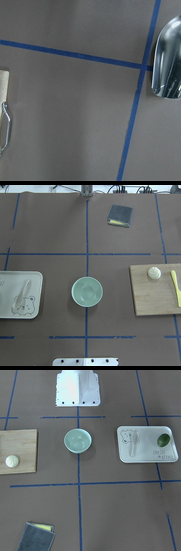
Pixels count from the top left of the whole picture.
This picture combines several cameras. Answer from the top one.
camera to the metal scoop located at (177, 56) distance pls The distance between the lens and the metal scoop located at (177, 56) is 30.7 centimeters.
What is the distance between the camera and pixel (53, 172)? Pixel (53, 172) lies at roughly 35.6 centimeters from the camera.
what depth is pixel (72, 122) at From the viewpoint of this photo, pixel (72, 122) is 34.8 centimeters away.
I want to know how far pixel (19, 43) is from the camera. Looking through the camera, pixel (19, 43) is about 34.2 centimeters away.
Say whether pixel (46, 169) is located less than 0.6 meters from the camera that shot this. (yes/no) Yes
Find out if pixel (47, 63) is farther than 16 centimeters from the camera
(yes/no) Yes
